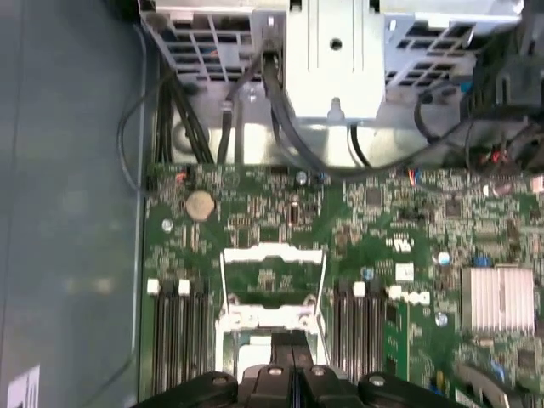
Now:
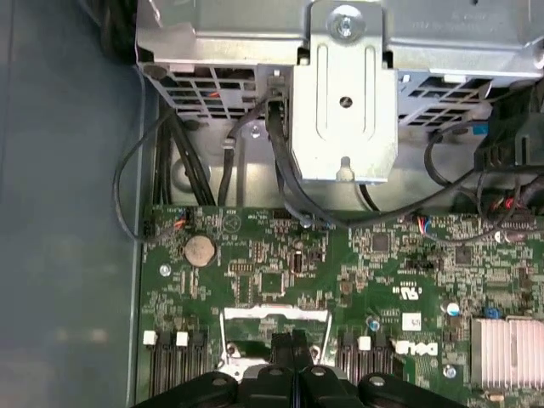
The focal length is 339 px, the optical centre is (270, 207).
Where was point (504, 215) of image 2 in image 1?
[491, 167]
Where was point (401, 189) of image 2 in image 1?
[394, 149]
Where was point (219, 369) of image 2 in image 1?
[220, 318]
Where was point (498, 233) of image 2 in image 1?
[486, 186]
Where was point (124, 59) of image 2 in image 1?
[126, 17]
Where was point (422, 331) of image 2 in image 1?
[415, 281]
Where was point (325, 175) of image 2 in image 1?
[317, 114]
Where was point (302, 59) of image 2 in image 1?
[294, 6]
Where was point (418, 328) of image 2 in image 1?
[411, 278]
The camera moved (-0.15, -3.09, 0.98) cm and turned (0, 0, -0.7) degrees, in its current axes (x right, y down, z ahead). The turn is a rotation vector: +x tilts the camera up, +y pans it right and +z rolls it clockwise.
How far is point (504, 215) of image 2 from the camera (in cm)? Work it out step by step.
Same point in image 1: (491, 167)
Lens distortion: small
Without the rotation = (491, 167) rotated by (0, 0, 0.7) degrees = (491, 170)
Parallax in y = 170 - 215 = -45 px
Pixels from centre = 170 - 207 = -37 px
Depth = (focal length · move down - pixels from centre · move ahead) / parallax = (339 · (-3.09) - (-37) · 0.98) / (-45) = (-1047.51 - (-36.26)) / (-45) = -1011.25 / (-45) = 22.5 cm
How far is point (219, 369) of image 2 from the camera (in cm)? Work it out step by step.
Same point in image 1: (220, 318)
Lens distortion: small
Without the rotation = (220, 318) rotated by (0, 0, 0.7) degrees = (219, 317)
Parallax in y = 317 - 369 = -52 px
Pixels from centre = 317 - 207 = 110 px
Depth = (focal length · move down - pixels from centre · move ahead) / parallax = (339 · (-3.09) - 110 · 0.98) / (-52) = (-1047.51 - 107.8) / (-52) = -1155.31 / (-52) = 22.2 cm
